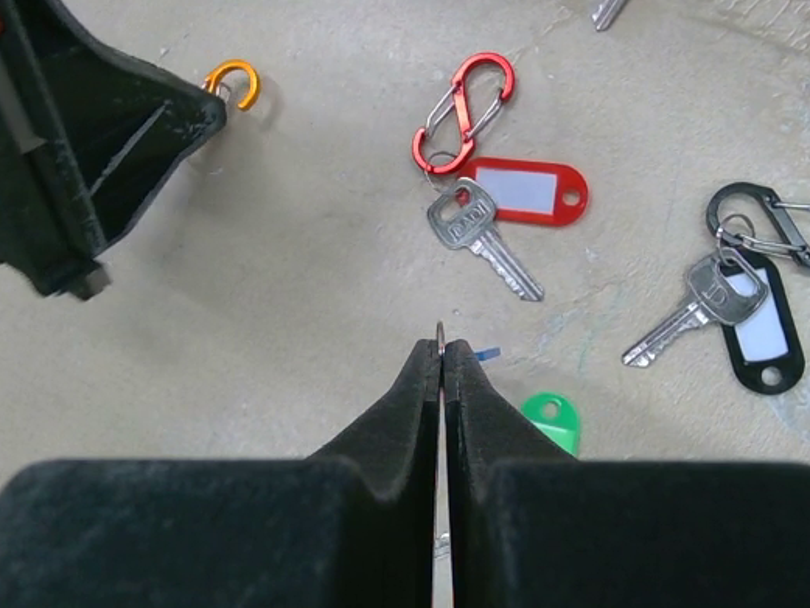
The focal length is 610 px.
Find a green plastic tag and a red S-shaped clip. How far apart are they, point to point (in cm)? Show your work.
Green plastic tag: pixel (549, 411), depth ≈ 21.7 cm
Red S-shaped clip: pixel (456, 100), depth ≈ 22.9 cm
Gap in the image plane ≈ 11.9 cm
Depth gap = 22.9 - 21.7 = 1.2 cm
Total distance = √(gap in the image plane² + depth gap²) = √(11.9² + 1.2²) = 12.0 cm
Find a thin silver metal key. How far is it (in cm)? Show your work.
Pixel: (470, 229)
Edges: (442, 195), (543, 296)
Apparent size = √((543 - 442)² + (296 - 195)²) = 143 px
Actual size ≈ 5.3 cm
Depth = focal length · actual size / apparent size = 610 · 5.3 / 143 = 22.6 cm
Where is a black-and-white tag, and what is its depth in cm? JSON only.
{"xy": [764, 342], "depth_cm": 20.2}
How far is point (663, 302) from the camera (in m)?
0.213
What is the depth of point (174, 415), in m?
0.248
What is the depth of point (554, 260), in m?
0.221
